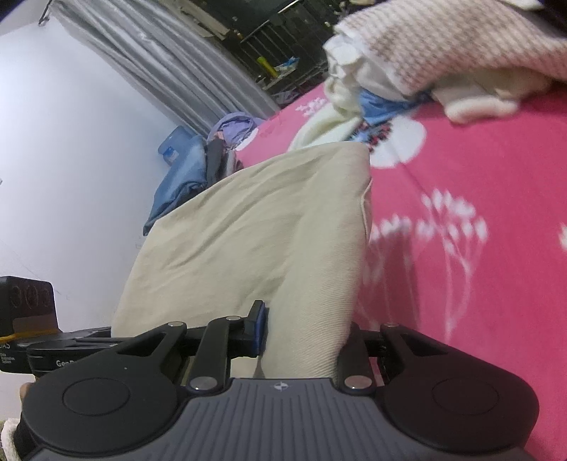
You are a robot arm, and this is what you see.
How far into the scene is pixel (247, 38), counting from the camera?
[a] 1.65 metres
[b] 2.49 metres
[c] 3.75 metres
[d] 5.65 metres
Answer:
[b]
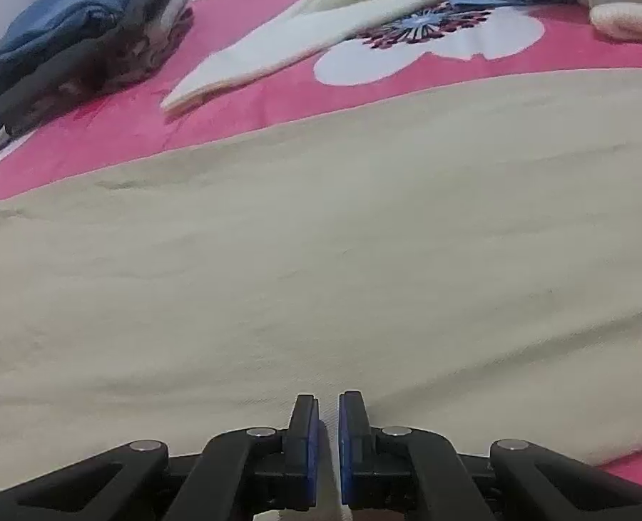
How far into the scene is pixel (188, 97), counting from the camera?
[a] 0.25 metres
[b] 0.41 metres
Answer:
[b]
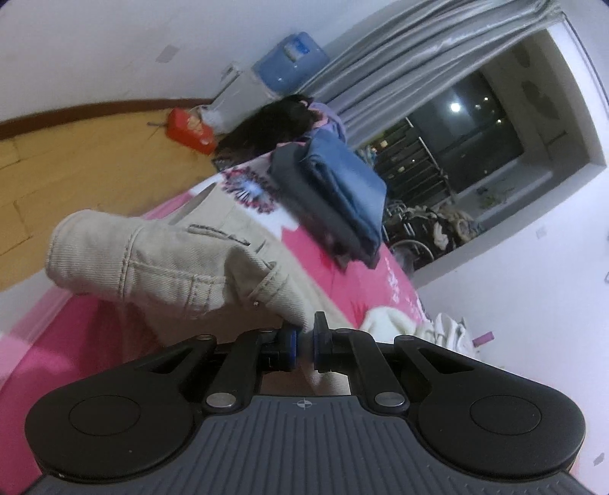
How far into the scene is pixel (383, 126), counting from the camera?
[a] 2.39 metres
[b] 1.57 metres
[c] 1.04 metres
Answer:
[b]
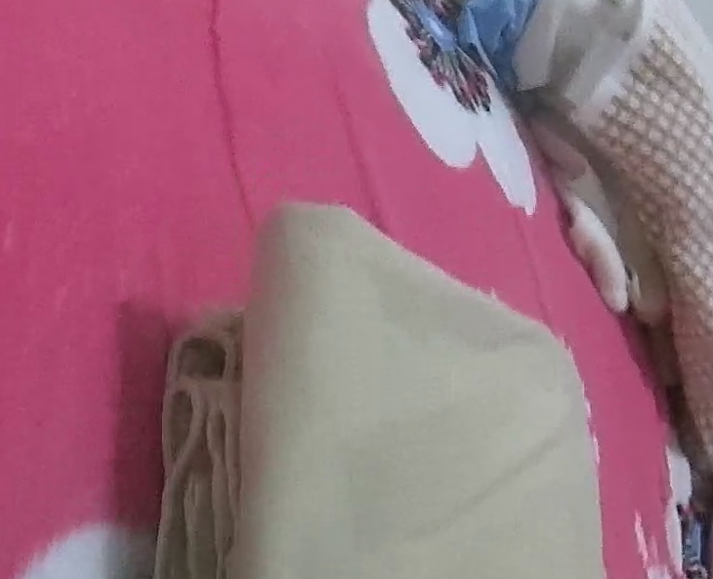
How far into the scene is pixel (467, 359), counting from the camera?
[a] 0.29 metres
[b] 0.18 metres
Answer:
[b]
